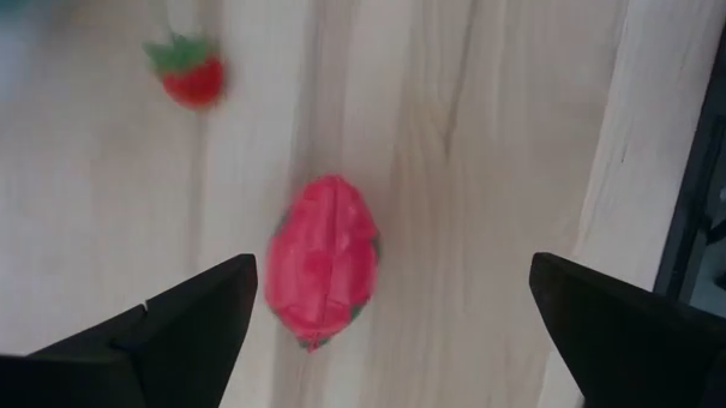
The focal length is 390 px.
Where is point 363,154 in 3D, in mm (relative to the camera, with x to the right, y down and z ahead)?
(0, -23, 181)

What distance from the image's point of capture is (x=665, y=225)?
0.605 ft

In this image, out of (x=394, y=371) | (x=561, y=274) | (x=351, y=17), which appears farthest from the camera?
(x=394, y=371)

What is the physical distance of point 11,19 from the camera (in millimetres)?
172

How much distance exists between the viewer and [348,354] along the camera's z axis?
0.20 metres

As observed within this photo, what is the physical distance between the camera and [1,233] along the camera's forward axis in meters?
0.19

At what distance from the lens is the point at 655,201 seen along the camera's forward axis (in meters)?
0.18

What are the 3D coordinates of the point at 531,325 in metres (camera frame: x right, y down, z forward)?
(0.084, 0.061, 0.193)

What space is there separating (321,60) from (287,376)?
0.513 feet

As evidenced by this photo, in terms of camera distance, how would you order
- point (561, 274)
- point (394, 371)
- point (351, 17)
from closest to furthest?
point (561, 274) → point (351, 17) → point (394, 371)

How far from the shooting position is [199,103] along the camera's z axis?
171mm

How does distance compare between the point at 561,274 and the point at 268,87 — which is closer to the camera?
the point at 561,274

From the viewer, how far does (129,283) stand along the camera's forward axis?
192mm

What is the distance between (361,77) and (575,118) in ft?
0.33

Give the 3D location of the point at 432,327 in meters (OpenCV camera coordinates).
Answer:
(0.035, 0.062, 0.194)

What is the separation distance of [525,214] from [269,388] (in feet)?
0.51

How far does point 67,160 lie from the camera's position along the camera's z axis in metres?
0.18

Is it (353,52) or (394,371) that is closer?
(353,52)

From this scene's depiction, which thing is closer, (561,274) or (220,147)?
(561,274)

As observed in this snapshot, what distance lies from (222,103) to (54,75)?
7.8cm

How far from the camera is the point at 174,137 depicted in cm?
18.0

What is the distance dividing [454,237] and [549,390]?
0.10 metres
